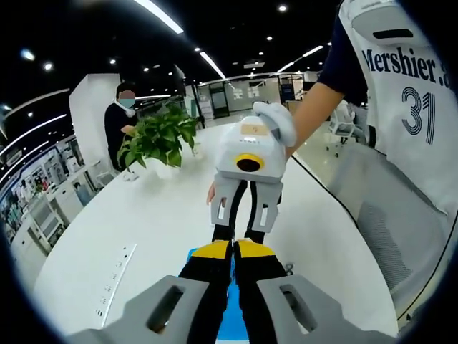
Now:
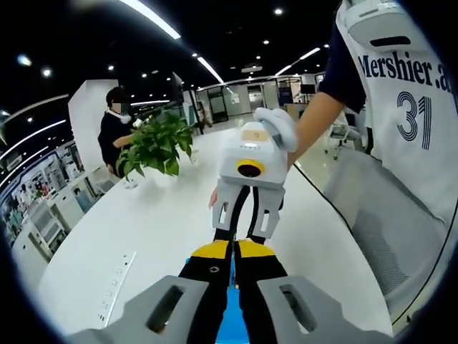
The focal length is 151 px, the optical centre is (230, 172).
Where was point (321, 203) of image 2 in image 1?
[323, 196]
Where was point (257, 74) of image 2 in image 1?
[260, 71]
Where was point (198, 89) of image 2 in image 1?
[200, 84]
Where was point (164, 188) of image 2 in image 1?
[165, 179]
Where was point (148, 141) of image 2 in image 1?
[151, 132]
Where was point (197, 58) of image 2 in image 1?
[200, 53]
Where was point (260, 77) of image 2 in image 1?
[262, 74]
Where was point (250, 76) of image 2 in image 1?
[252, 72]
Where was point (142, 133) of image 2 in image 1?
[145, 124]
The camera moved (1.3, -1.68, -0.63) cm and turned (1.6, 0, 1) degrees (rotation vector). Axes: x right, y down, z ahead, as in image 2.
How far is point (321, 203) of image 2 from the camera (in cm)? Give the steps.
In image 1: (323, 196)
Lens distortion: too large to triangulate
Depth by eye ≈ 38.3 cm
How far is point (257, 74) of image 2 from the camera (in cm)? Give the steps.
In image 1: (260, 71)
Lens distortion: too large to triangulate
Depth by eye ≈ 507.5 cm
